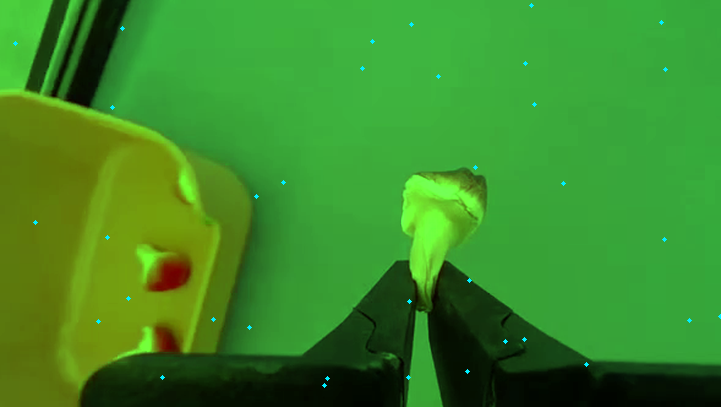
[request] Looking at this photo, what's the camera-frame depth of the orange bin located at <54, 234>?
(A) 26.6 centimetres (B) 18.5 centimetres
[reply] (A)
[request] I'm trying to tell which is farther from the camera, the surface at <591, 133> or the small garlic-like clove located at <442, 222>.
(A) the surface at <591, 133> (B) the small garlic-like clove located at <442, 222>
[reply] (A)
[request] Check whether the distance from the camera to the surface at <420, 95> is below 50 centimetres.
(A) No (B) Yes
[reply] (B)
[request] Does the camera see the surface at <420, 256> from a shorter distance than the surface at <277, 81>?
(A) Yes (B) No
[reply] (A)
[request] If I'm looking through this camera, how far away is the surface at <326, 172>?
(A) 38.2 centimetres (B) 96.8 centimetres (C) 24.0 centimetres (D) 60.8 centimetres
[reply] (C)
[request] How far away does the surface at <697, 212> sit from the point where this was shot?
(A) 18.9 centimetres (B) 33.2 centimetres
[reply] (A)
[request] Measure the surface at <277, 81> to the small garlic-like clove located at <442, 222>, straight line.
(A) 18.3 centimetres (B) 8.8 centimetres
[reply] (A)
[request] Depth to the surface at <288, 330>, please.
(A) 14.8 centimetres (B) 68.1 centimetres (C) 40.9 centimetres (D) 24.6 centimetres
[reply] (D)
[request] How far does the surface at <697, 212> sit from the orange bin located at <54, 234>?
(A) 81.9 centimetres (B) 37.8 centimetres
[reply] (B)
